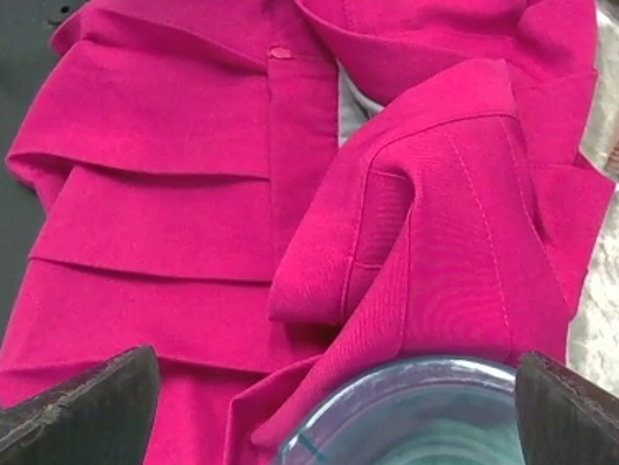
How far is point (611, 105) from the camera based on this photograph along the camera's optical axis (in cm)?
39.4

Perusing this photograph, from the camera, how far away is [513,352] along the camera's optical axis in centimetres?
26.4

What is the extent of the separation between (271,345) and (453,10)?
21.8 cm

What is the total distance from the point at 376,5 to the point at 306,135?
8.5 centimetres

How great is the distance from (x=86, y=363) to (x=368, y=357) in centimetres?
15.2

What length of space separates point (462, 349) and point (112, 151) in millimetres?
240

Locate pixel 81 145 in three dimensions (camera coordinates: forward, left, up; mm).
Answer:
(400, 136, 51)

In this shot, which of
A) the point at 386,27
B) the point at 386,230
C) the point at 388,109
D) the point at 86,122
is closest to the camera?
the point at 386,230

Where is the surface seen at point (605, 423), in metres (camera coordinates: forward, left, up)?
(0.093, -0.045, -0.029)

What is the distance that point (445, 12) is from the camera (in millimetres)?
378

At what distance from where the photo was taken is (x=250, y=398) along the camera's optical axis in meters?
0.313

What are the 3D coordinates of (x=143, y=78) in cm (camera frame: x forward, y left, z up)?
(40.6, 9.9, 9.2)

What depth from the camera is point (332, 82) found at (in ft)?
1.207

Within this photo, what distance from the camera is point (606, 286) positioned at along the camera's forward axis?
13.84 inches

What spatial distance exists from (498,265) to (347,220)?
0.225 ft

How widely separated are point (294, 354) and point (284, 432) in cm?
4.3

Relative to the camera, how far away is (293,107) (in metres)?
0.365

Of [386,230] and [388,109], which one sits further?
[388,109]

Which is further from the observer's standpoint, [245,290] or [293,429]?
[245,290]

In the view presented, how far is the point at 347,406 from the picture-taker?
0.266 meters

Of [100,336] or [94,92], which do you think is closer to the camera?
[100,336]

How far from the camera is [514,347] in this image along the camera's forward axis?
0.867ft

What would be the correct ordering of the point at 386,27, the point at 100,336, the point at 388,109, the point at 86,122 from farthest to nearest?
the point at 86,122 > the point at 386,27 > the point at 100,336 > the point at 388,109
